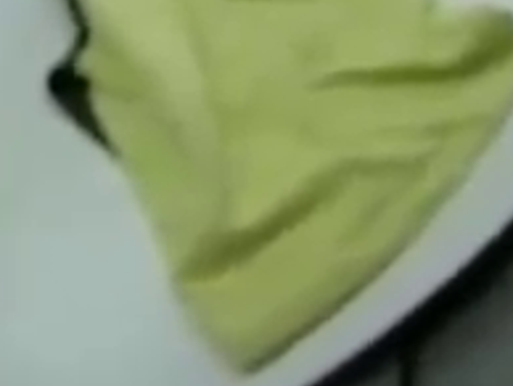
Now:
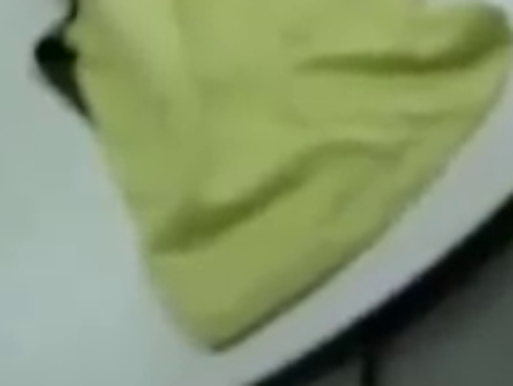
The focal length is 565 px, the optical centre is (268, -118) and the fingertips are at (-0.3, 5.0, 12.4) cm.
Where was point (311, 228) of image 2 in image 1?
[335, 245]
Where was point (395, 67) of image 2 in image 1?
[409, 78]
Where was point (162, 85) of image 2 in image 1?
[178, 110]
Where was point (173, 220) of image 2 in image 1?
[197, 247]
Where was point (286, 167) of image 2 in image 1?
[308, 186]
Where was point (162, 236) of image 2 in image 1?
[187, 264]
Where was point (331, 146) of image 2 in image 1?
[352, 162]
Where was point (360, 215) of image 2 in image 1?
[384, 229]
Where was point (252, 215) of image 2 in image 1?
[277, 236]
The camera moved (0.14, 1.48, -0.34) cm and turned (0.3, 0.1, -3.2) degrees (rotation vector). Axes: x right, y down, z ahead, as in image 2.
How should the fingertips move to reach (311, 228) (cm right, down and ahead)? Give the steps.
In image 1: (335, 245)
Lens distortion: too large to triangulate
Depth by eye ≈ 26.4 cm
Right of the camera ≈ 2.3 cm
Down from the camera ≈ 18.8 cm
Offset = (right, down, depth) - fingertips = (2.3, 18.8, 26.4) - (-0.3, 5.0, 12.4) = (2.6, 13.8, 14.0) cm
Between the fingers? no
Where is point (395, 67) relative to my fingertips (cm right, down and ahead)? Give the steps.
In image 1: (409, 78)
Lens distortion: too large to triangulate
Depth by eye ≈ 36.5 cm
Right of the camera ≈ 8.7 cm
Down from the camera ≈ 12.6 cm
Offset = (right, down, depth) - fingertips = (8.7, 12.6, 36.5) - (-0.3, 5.0, 12.4) = (9.0, 7.6, 24.1) cm
Between the fingers? no
